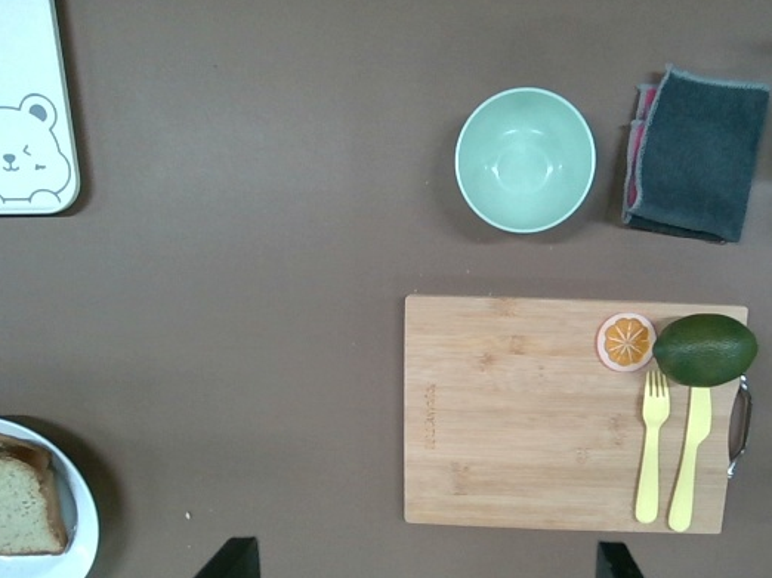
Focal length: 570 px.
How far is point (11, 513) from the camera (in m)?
0.567
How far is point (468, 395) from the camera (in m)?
0.566
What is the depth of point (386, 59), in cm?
52.5
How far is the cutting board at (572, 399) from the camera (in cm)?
58.7
